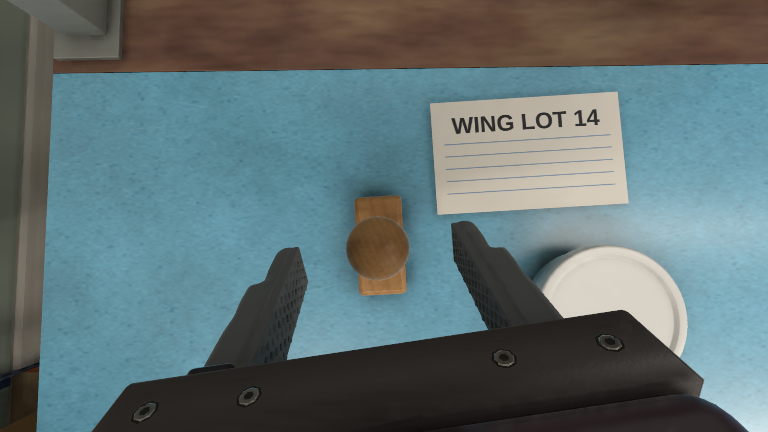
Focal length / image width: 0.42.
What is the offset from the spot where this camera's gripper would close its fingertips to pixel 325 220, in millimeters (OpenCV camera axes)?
(-37, -15, 68)

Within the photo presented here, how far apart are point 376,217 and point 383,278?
2.9 centimetres

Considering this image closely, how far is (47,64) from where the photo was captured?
0.97 meters

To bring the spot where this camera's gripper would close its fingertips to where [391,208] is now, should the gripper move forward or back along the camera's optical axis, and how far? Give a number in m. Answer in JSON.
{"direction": "forward", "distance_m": 0.051}

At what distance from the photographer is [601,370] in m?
0.06

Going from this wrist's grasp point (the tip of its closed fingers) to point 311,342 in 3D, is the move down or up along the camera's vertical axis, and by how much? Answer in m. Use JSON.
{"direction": "down", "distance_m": 0.067}

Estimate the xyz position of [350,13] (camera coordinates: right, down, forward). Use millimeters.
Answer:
(-23, -142, 239)

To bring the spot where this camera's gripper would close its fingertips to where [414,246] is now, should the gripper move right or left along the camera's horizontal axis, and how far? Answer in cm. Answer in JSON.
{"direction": "right", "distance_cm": 2.3}

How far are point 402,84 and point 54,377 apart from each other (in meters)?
0.31

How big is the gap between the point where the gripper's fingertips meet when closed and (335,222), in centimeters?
7.6

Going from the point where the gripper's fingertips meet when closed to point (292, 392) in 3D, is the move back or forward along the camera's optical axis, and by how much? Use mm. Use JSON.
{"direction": "back", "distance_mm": 97}

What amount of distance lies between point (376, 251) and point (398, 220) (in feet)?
0.21

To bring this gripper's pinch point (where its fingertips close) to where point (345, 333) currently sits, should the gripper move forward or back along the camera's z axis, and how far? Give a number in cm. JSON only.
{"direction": "forward", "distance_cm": 6.4}

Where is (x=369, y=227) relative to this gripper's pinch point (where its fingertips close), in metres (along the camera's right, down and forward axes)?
(-0.004, -0.012, -0.005)

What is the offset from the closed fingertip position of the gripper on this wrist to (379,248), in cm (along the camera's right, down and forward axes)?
(0.1, -0.3, -1.0)

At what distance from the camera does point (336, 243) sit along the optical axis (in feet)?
0.76

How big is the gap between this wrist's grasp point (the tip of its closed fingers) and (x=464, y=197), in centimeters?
9.2

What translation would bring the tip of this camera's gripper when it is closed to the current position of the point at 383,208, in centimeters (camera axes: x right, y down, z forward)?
(0.3, -2.2, 5.1)

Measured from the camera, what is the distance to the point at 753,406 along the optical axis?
0.22 m

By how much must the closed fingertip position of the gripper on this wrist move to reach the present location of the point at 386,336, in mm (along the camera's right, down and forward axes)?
(5, 62, 63)
